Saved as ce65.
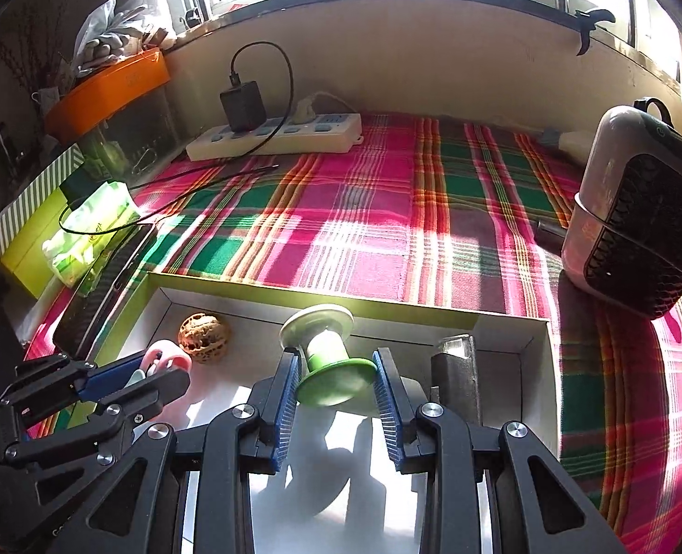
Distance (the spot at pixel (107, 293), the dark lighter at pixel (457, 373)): 27.6 cm
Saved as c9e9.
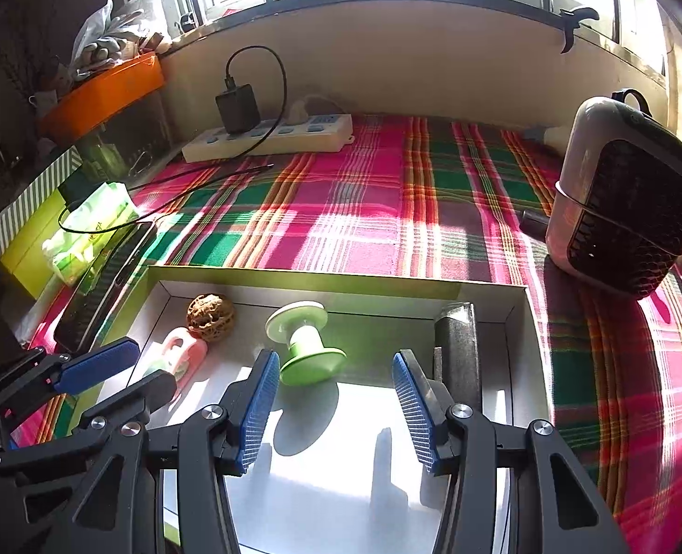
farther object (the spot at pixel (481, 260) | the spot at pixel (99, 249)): the spot at pixel (99, 249)
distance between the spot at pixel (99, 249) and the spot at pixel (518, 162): 51.4 cm
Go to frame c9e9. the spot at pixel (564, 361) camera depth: 13.0 cm
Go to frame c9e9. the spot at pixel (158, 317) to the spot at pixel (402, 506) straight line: 20.2 cm
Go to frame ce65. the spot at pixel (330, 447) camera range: 12.0 cm
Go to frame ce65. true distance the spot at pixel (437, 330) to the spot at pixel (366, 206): 13.3 cm
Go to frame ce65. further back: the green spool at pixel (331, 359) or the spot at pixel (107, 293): the spot at pixel (107, 293)
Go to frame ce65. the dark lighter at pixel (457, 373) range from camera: 11.2 cm
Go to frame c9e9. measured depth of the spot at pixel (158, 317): 18.3 cm
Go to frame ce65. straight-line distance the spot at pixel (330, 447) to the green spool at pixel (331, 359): 5.2 cm
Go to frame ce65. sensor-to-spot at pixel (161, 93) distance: 37.2 cm
